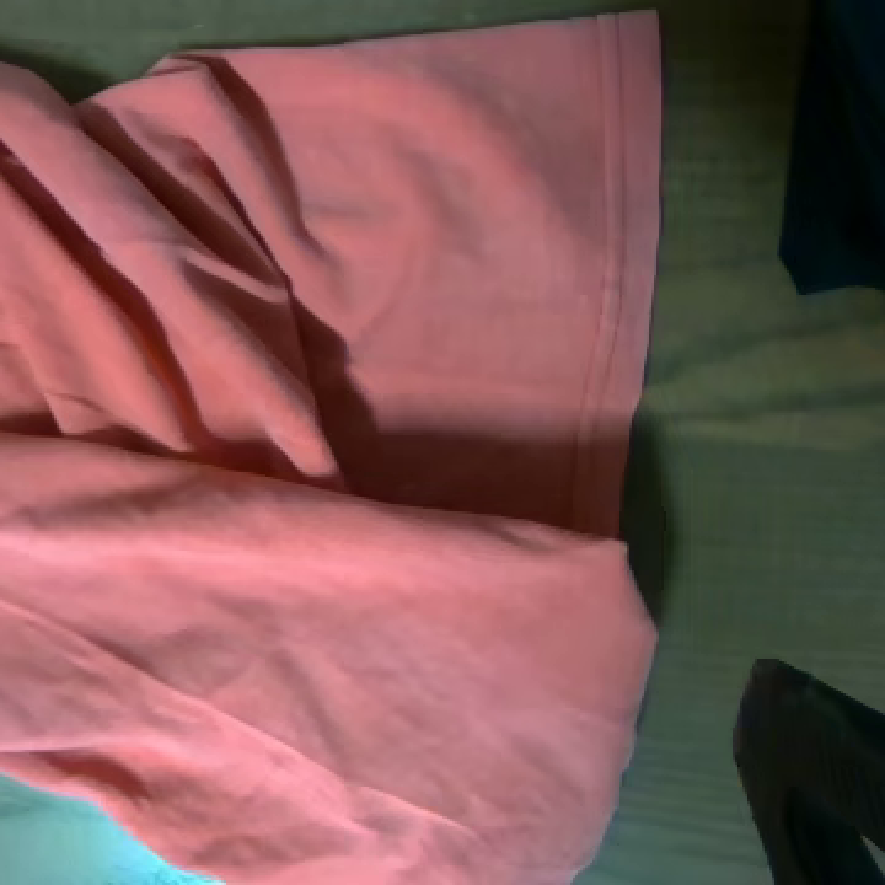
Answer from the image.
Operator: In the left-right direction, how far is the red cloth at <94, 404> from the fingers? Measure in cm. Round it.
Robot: Left 9 cm.
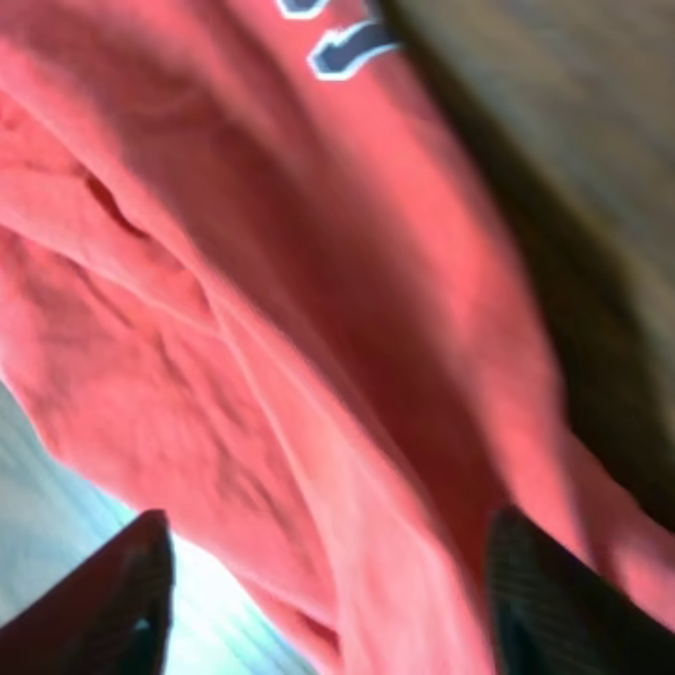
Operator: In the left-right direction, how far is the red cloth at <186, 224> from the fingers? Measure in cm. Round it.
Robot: Left 4 cm.
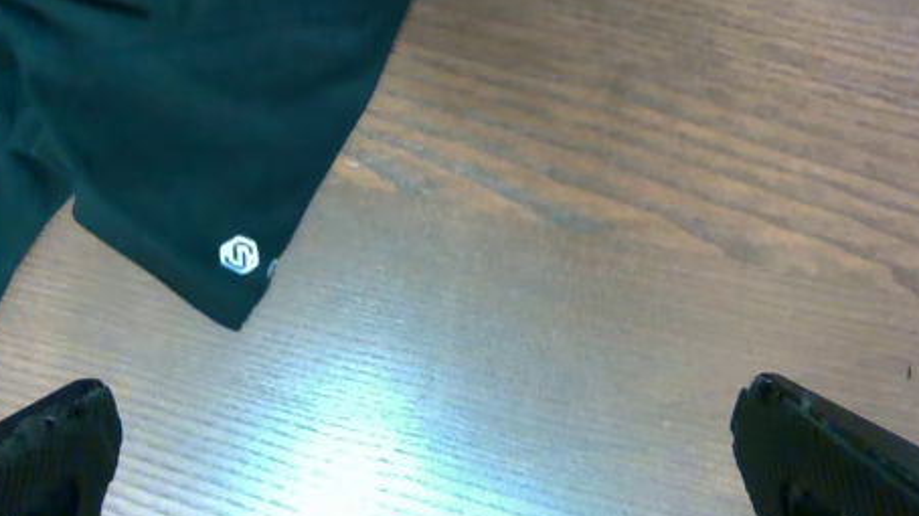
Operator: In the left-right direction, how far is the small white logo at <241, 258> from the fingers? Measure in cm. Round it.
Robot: Left 9 cm.
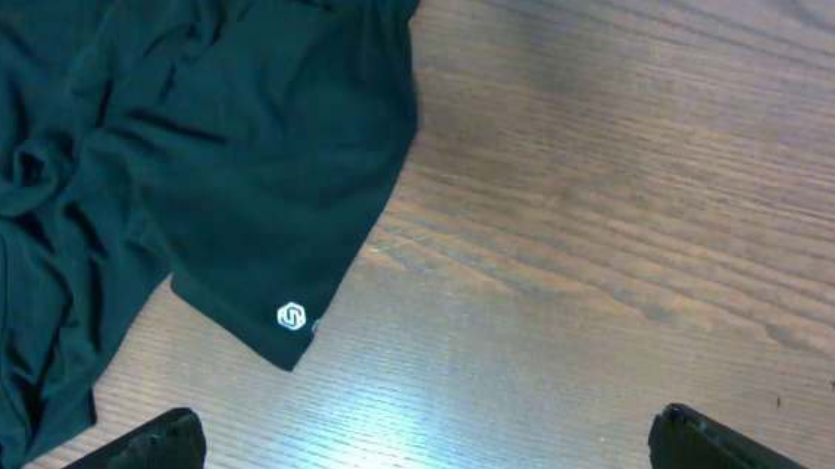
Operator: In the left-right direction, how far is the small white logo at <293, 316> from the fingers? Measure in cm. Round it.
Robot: Left 9 cm.
